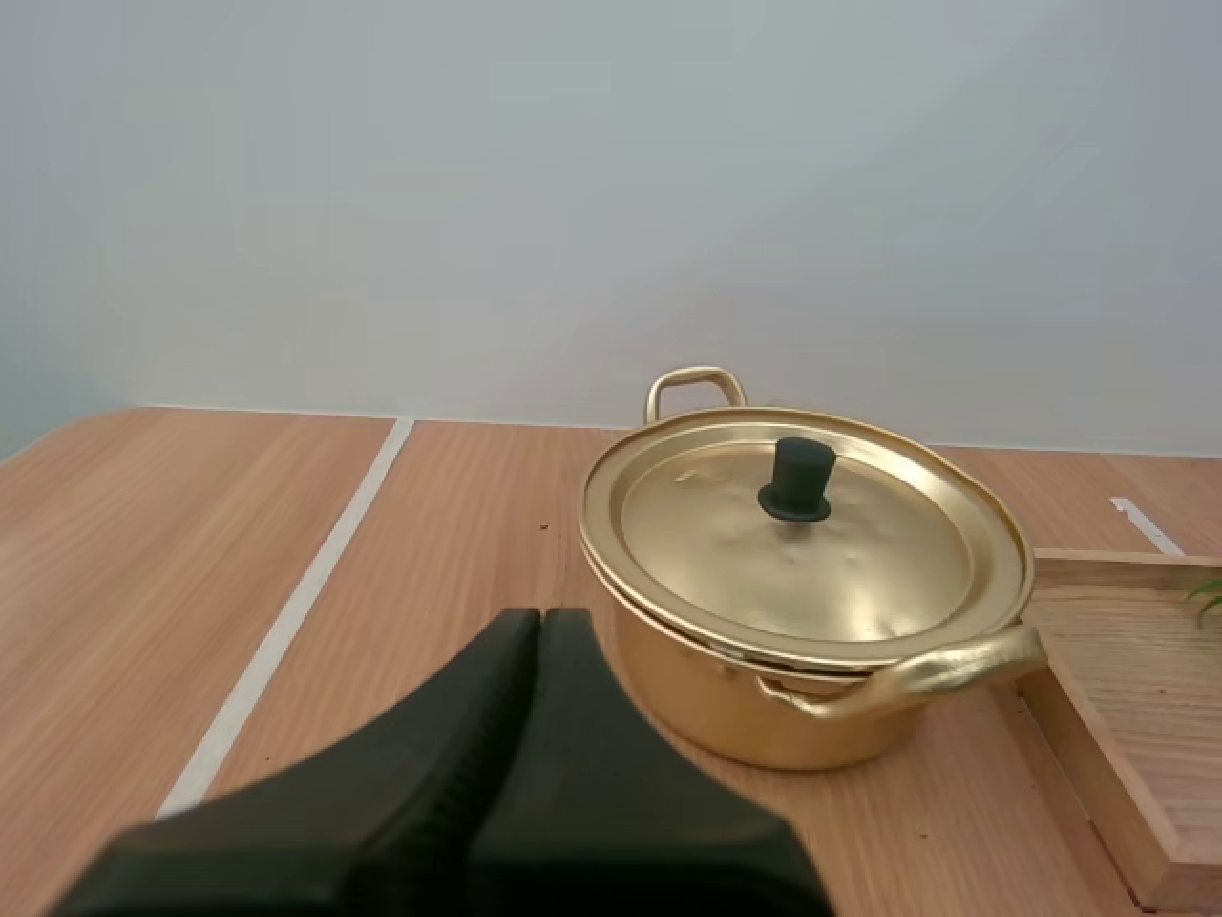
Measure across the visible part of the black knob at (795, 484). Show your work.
Actual span ~ 3.1 cm
Edge pixels: (792, 519), (801, 438)
Span in the image = sqrt((801 - 792)**2 + (519 - 438)**2) = 81 px
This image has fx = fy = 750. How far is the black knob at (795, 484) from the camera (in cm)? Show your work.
Distance = focal length * actual span / span in the image = 750 * 3.1 / 81 = 28.7 cm
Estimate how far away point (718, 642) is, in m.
0.226
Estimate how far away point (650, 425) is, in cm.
34.0
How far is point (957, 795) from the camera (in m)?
0.264
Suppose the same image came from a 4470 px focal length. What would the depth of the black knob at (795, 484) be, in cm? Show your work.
Distance = focal length * actual span / span in the image = 4470 * 3.1 / 81 = 171.1 cm
